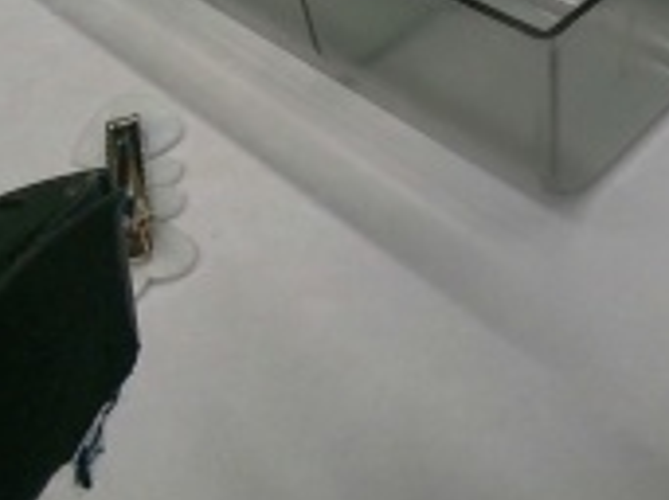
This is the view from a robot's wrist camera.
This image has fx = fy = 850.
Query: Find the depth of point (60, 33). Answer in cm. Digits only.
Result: 21.8
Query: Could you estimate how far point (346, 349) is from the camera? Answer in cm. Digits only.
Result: 14.5
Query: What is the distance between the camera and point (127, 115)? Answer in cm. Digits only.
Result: 19.2
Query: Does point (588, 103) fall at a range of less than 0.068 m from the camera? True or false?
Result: false
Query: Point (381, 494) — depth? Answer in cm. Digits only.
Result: 12.9
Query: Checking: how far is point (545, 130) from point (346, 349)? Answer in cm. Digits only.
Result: 4.9
